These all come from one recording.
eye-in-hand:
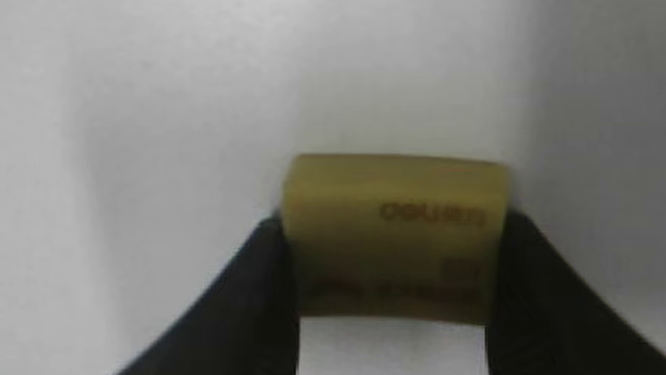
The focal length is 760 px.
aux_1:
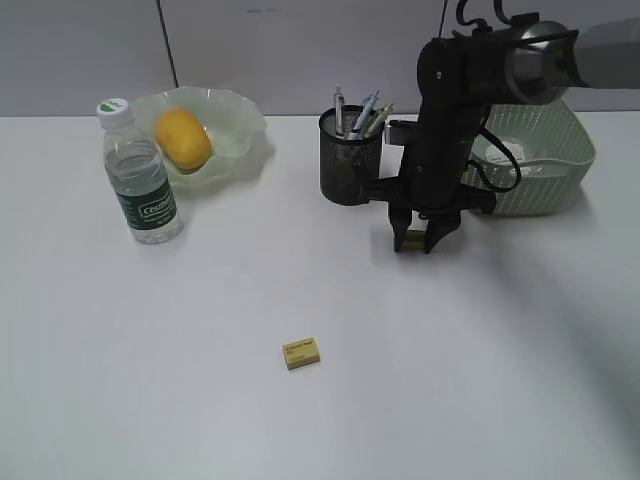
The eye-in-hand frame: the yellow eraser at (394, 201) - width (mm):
30
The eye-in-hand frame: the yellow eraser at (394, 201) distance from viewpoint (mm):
105
